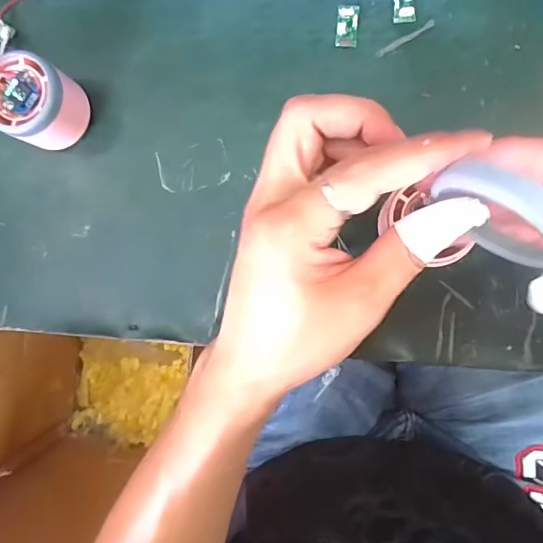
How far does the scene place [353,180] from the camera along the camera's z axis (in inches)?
6.95

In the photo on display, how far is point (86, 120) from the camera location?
1.142 ft

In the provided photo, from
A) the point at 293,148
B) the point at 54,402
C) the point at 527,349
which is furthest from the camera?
the point at 54,402

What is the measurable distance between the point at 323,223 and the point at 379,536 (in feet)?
0.85

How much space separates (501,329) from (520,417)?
0.487 ft

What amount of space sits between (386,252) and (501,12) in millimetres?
245

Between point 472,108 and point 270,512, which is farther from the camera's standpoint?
point 270,512

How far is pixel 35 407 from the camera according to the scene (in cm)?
76.2

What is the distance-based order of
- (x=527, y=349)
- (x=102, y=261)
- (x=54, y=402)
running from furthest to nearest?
(x=54, y=402), (x=102, y=261), (x=527, y=349)

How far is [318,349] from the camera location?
203mm

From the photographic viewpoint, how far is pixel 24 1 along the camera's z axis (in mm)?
351

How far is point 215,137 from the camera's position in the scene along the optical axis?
1.138 feet

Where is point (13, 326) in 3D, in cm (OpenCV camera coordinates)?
(-20.2, 4.3, 36.2)

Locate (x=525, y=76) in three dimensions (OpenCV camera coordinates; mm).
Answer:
(177, -136, 317)

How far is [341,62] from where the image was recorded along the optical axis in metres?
0.33

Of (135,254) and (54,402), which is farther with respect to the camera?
(54,402)

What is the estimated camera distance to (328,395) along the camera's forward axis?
1.522 ft

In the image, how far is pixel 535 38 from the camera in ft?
1.04

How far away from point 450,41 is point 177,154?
0.21 meters

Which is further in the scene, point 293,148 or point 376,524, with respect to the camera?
point 376,524

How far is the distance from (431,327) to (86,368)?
78.6 cm

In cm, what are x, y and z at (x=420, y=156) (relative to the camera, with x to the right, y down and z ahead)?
(5.7, -4.4, 17.4)

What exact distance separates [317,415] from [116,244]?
0.25 meters
